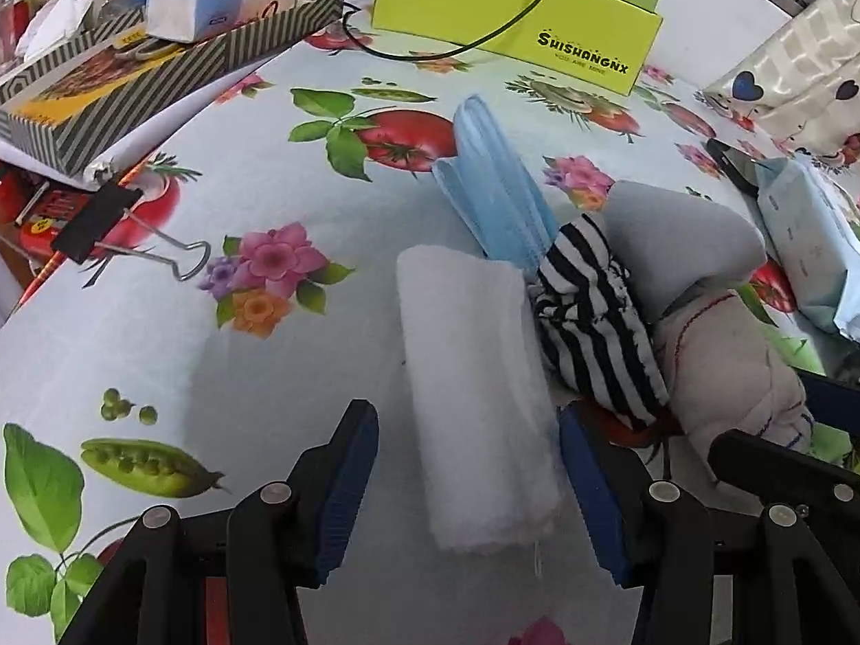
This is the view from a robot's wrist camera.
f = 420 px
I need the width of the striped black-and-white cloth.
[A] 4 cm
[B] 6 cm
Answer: A
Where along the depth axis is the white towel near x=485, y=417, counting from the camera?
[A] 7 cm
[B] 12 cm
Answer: B
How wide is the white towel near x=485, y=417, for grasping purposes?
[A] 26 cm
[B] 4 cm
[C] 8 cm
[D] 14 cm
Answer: B
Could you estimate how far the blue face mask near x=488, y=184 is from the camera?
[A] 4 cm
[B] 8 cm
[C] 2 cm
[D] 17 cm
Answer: D
